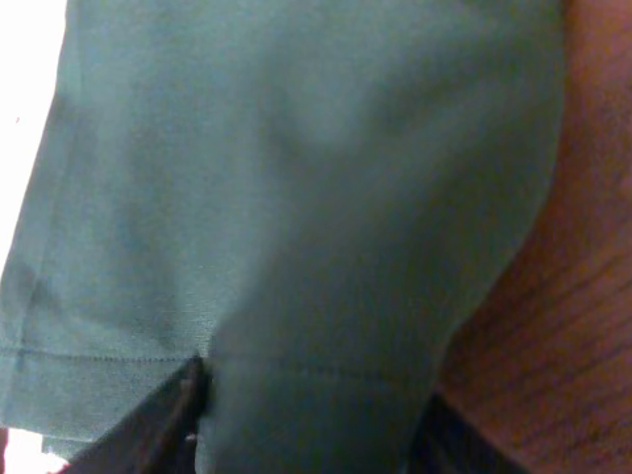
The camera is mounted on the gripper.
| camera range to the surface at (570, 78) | 8.1 cm |
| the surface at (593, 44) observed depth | 8.0 cm |
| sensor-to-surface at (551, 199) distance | 8.2 cm |
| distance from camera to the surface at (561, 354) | 8.2 cm |
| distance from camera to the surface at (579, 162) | 8.0 cm |
